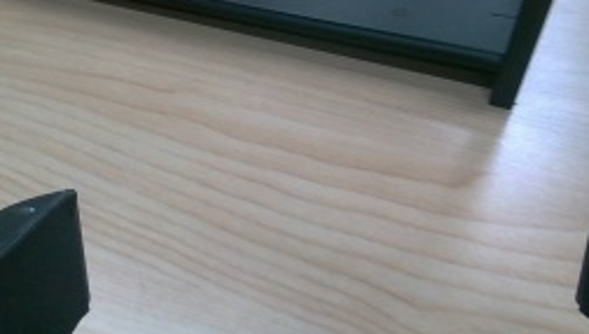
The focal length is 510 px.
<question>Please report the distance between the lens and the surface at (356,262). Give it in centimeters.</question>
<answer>From the lens, the surface at (356,262) is about 15.7 centimeters away.</answer>
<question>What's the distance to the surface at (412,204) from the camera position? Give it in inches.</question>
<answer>The surface at (412,204) sits 6.9 inches from the camera.</answer>
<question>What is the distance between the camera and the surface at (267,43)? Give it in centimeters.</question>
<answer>From the lens, the surface at (267,43) is about 25.5 centimeters away.</answer>
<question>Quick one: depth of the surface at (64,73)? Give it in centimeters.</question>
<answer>From the viewpoint of this photo, the surface at (64,73) is 23.4 centimeters away.</answer>
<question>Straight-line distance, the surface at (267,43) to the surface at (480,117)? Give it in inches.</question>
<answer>As the crow flies, the surface at (267,43) to the surface at (480,117) is 4.3 inches.</answer>
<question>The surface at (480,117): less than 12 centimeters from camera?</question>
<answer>no</answer>
